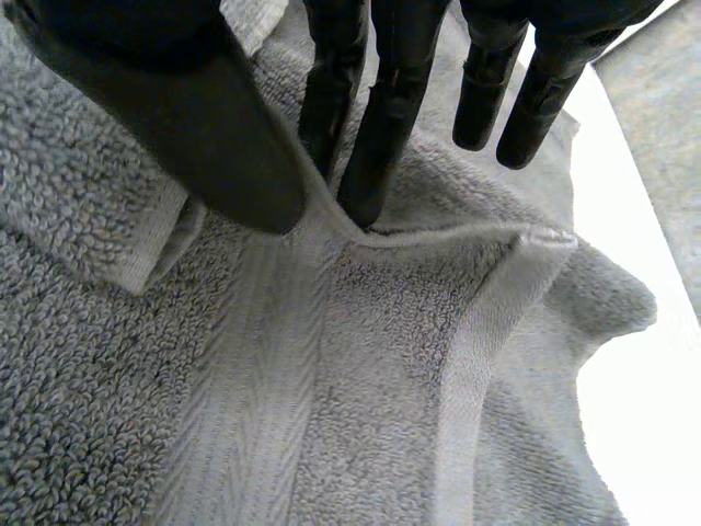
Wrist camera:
Prompt: Which sits further from the lens, pixel column 640, row 297 or pixel column 579, row 112?
(A) pixel column 579, row 112
(B) pixel column 640, row 297
Response: A

Prompt: I need to know: is pixel column 664, row 505 nearer the camera than pixel column 661, row 221 is?
(A) No
(B) Yes
Response: B

Prompt: what is distance of pixel column 648, row 48 to the camera
(A) 52 centimeters
(B) 74 centimeters
Response: B

Prompt: Estimate the camera's range to pixel column 688, row 164.
(A) 61 centimeters
(B) 13 centimeters
(C) 6 centimeters
(D) 29 centimeters
Response: A

Prompt: Estimate how far from the lens pixel column 636, row 209 is.
(A) 57 centimeters
(B) 27 centimeters
(C) 13 centimeters
(D) 6 centimeters
Response: A

